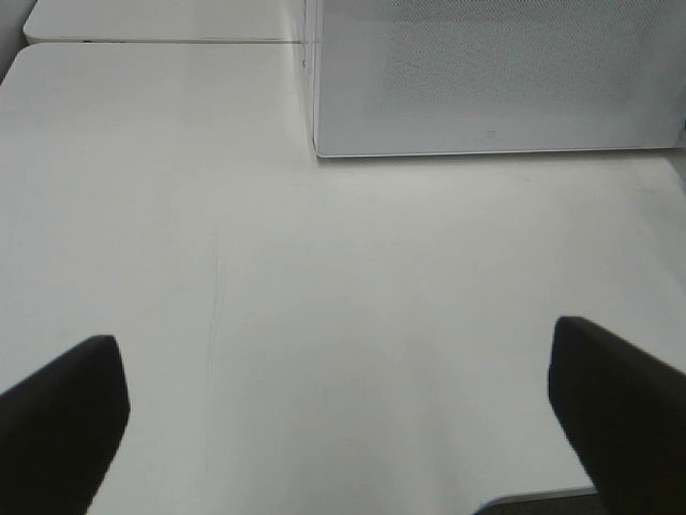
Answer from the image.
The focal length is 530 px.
1. Looking down from my wrist, is the microwave seen at [413, 77] off to my left?
no
2. Give the vertical distance between the gripper's pointing direction and the microwave seen at [413, 77] in the hand-mounted camera view.
1.4 in up
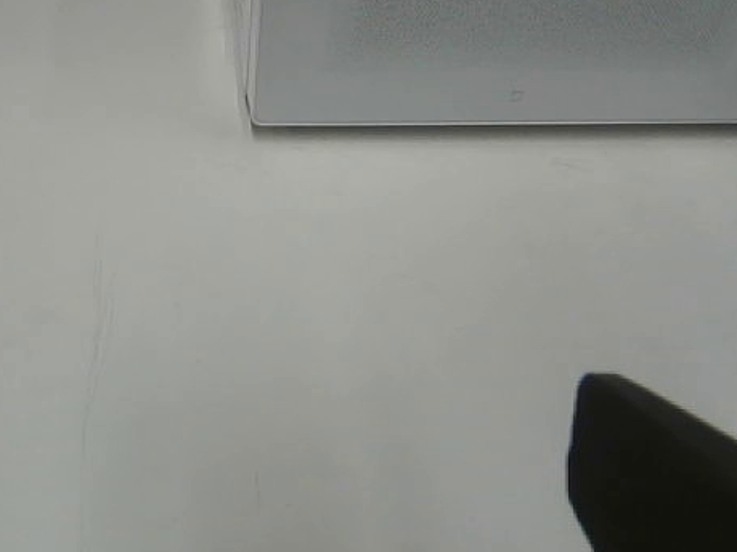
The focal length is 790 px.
3. Looking down from my wrist, is the microwave seen at [386, 12] off to my left?
no
4. Give the vertical distance between the gripper's pointing direction and the microwave seen at [386, 12] in the hand-mounted camera view.
1.5 in up
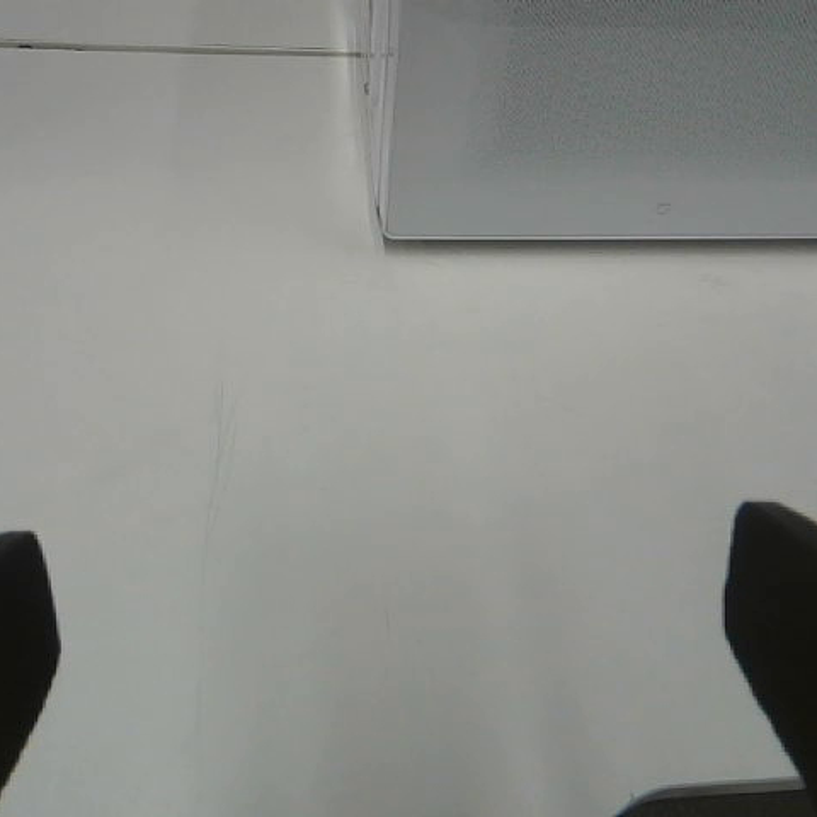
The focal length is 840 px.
5. Looking down from my wrist, is the microwave seen at [528, 118] off to my left?
no
6. Give the vertical distance between the gripper's pointing direction and the microwave seen at [528, 118] in the hand-mounted camera view.
1.5 in up
